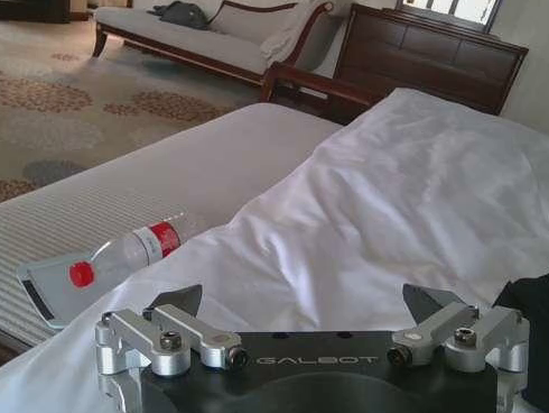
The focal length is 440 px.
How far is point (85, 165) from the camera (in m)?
1.857
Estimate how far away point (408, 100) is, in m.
1.419
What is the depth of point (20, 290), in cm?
55.5
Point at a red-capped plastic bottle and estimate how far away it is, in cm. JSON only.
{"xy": [127, 254], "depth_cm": 59.9}
